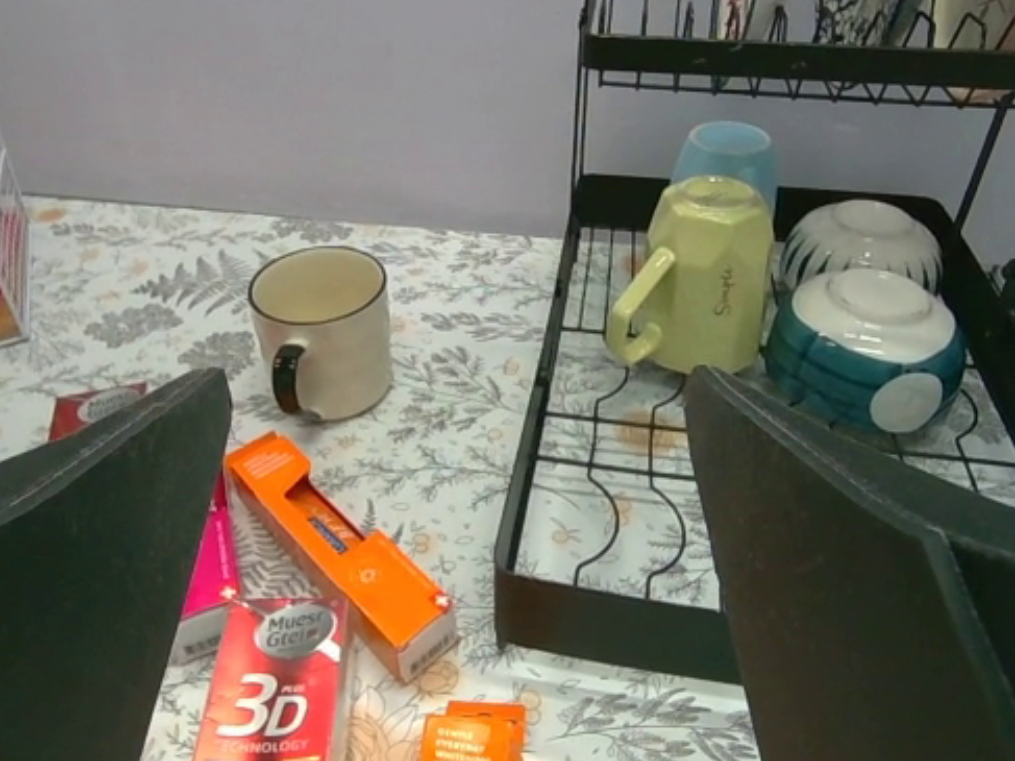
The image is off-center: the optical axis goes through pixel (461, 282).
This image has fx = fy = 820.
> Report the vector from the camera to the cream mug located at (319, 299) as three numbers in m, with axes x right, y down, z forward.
(-0.096, 0.011, 0.555)
